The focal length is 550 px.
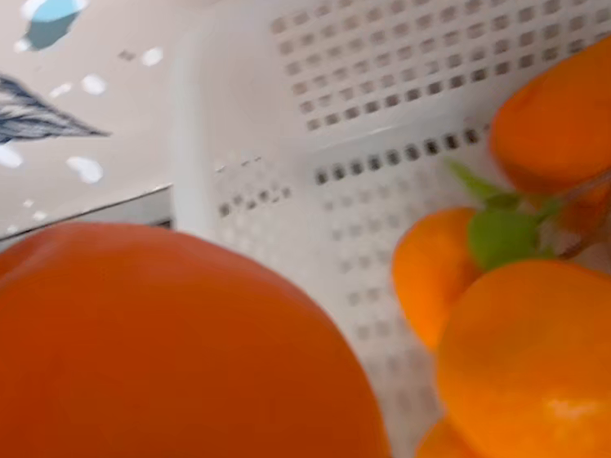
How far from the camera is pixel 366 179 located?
324 millimetres

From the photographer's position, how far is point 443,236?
252 millimetres

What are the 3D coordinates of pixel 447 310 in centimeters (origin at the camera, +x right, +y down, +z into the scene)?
(4.8, 2.6, 24.3)

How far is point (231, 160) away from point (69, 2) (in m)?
0.105

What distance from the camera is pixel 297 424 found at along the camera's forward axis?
0.069 m

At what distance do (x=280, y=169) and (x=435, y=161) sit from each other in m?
0.078

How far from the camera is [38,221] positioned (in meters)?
0.382

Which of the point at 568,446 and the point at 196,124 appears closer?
the point at 568,446

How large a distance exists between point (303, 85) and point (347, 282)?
3.79 inches

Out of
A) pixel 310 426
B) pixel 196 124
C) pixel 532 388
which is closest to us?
pixel 310 426

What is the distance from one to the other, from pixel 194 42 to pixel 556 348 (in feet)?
0.564

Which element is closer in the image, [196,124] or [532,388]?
[532,388]

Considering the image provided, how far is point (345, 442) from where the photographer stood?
72mm

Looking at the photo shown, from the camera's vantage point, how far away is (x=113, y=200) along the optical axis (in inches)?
14.93

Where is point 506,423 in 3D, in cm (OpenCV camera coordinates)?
(5.1, 4.8, 19.2)

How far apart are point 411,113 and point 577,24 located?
0.079 metres

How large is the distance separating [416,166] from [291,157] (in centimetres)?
6.3

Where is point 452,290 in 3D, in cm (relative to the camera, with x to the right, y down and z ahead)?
(5.0, 1.9, 24.3)

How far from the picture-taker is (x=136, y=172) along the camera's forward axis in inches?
14.32

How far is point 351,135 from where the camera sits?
12.91 inches

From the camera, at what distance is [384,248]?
31.3cm

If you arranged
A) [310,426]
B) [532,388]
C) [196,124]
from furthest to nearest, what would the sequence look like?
[196,124]
[532,388]
[310,426]
